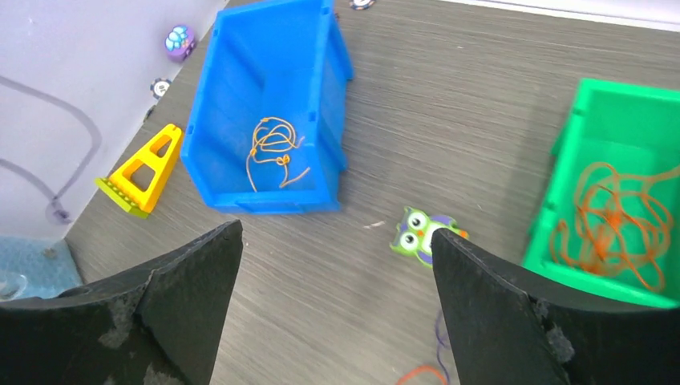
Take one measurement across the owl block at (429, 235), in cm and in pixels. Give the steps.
Physical span ≈ 5.0 cm
Opposite edges: (419, 259), (439, 215)
Span in the image = √((439 − 419)² + (259 − 215)²) = 48 px
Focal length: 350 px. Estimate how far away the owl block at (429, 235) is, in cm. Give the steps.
Depth = focal length × physical span ÷ span in the image = 350 × 5.0 ÷ 48 = 36.5 cm
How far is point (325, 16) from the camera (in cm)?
37.1
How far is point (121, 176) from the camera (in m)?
0.508
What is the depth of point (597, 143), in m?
0.350
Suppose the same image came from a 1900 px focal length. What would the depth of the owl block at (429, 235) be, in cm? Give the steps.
Depth = focal length × physical span ÷ span in the image = 1900 × 5.0 ÷ 48 = 197.9 cm
